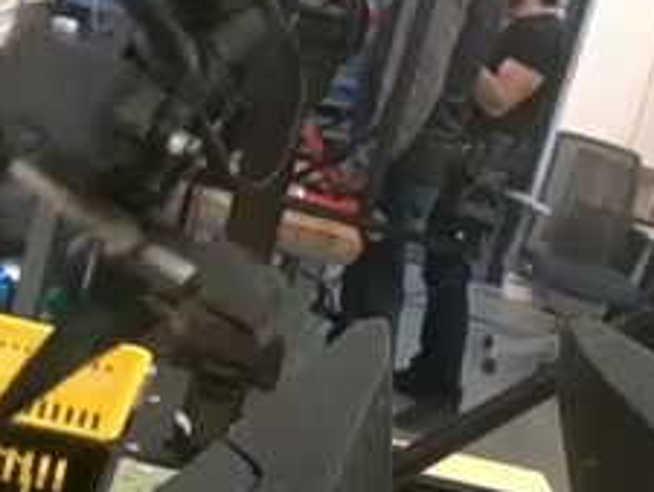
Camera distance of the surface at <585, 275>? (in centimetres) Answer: 372.1 cm
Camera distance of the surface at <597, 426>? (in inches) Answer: 3.6 in
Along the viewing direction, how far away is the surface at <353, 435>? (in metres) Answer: 0.077 m
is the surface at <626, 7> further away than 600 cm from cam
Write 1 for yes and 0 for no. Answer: 0
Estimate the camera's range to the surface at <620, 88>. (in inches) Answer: 166.3 in
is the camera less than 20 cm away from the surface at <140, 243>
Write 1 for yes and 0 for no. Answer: 0
